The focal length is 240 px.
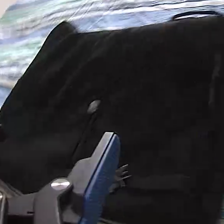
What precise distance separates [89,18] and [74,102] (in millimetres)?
285

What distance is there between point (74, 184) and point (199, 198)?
103 mm

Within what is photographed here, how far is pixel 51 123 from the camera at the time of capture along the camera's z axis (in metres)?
0.27

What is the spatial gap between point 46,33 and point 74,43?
28.0 cm

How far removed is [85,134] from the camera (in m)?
0.23

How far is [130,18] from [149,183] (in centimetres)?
31.2

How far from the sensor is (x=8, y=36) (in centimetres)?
72.7

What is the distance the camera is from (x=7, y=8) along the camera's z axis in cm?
91.0

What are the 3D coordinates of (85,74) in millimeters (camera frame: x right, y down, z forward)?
(-31, -40, 263)

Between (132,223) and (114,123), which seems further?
(114,123)

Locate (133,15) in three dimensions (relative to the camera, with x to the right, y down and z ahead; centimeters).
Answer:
(3.5, -17.0, 40.0)

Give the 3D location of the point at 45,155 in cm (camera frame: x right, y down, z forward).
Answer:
(-7.3, 4.7, 24.9)

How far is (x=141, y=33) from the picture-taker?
0.23 meters

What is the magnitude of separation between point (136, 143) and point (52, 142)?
0.10 m

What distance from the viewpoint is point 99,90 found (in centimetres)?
24.3

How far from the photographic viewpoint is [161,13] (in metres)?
0.37

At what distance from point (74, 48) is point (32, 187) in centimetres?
17.7

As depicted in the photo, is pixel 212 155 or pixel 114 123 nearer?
pixel 212 155

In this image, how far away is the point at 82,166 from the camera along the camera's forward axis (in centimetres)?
9.9

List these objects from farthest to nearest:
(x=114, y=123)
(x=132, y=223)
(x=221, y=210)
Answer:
(x=114, y=123)
(x=132, y=223)
(x=221, y=210)

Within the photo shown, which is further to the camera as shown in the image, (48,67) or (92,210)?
(48,67)

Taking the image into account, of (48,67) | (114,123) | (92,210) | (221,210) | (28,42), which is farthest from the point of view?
(28,42)

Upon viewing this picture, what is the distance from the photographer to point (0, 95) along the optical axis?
448mm
